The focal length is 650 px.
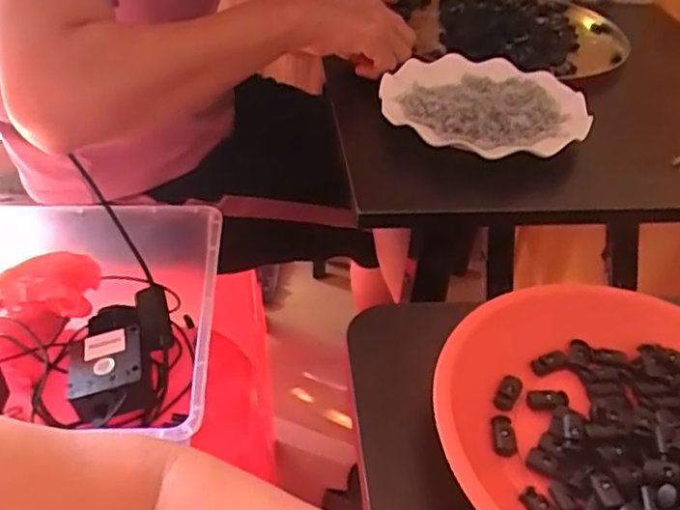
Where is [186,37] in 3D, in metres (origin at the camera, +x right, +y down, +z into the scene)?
(-0.118, -0.168, 0.498)

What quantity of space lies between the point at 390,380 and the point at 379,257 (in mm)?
642

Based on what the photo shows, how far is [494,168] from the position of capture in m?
0.522

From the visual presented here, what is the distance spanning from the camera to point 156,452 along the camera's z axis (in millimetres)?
267

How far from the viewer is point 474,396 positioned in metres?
0.337

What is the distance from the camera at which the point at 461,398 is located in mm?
328

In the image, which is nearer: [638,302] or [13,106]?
[638,302]

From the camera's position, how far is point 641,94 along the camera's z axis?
68.1 cm

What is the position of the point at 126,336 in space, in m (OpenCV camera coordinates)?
(-0.219, 0.083, 0.660)

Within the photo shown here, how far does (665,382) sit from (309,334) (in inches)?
43.36

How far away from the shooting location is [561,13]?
83.3 cm

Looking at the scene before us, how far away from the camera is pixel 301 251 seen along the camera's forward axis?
0.923m

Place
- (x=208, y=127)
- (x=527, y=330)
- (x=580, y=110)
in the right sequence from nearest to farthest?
1. (x=527, y=330)
2. (x=580, y=110)
3. (x=208, y=127)

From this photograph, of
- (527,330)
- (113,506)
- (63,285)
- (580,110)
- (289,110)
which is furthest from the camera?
(289,110)

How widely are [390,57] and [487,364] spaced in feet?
1.208

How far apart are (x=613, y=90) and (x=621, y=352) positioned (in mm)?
389

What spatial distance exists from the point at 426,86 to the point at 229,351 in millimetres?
344

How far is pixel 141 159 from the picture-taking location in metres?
0.729

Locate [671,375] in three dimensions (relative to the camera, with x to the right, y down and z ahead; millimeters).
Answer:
(184, 67, 358)

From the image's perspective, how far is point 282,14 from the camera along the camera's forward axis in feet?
1.842

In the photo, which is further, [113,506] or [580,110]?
[580,110]

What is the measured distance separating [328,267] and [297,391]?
0.328 m

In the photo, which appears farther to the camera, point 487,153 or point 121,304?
point 121,304
